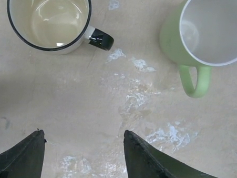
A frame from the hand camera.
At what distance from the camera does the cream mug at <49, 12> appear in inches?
Somewhere near 12.6 in.

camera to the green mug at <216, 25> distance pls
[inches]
Depth: 11.3 in.

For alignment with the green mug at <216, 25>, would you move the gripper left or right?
Hmm, right.

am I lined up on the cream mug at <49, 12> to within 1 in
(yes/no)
No.

